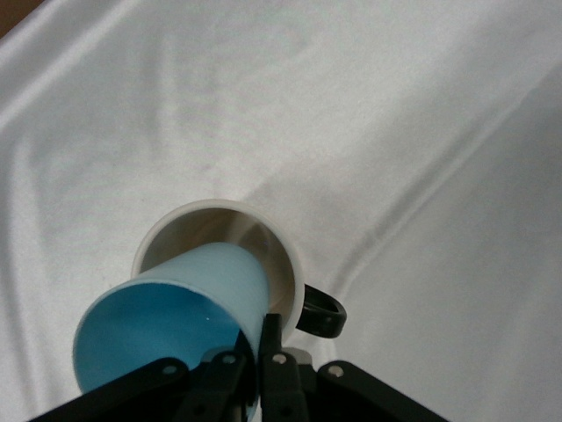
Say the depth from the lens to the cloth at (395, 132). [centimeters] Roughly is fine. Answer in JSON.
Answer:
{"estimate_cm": 27}
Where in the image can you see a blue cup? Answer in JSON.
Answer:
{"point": [176, 325]}
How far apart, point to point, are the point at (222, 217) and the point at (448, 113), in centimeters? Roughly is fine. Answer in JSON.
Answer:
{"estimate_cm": 20}
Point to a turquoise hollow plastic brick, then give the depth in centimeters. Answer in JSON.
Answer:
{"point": null, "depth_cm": null}
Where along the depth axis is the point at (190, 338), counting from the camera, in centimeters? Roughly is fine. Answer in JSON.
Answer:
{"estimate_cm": 19}
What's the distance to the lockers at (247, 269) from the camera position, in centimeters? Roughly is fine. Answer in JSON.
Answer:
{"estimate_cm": null}
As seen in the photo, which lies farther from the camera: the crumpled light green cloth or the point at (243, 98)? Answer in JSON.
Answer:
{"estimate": null}
